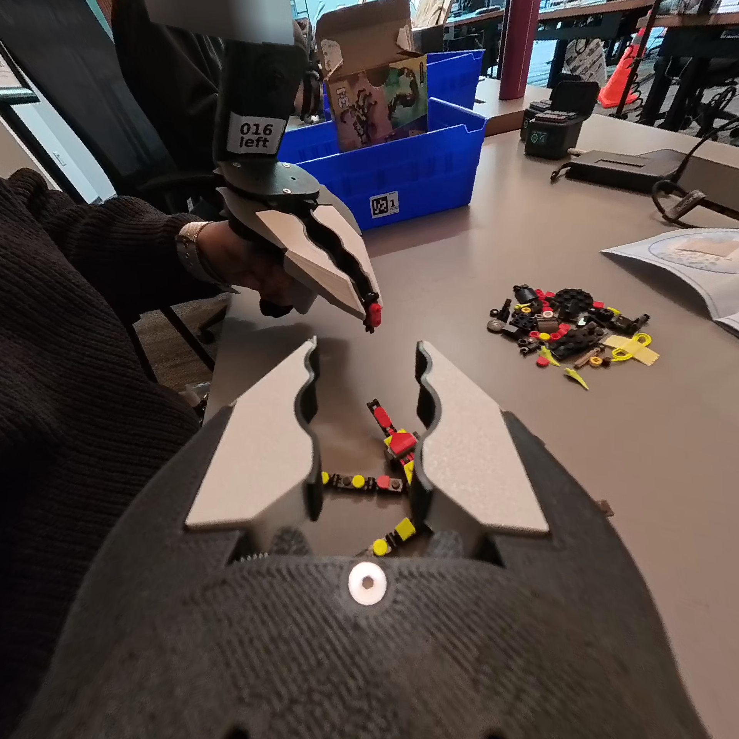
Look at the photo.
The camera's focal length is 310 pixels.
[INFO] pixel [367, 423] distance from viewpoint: 24.0 centimeters.
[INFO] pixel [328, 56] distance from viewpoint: 43.3 centimeters.
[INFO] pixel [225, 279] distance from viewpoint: 29.6 centimeters.
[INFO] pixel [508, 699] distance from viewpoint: 3.9 centimeters.
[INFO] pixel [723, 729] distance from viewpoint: 12.1 centimeters.
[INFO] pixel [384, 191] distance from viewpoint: 42.1 centimeters.
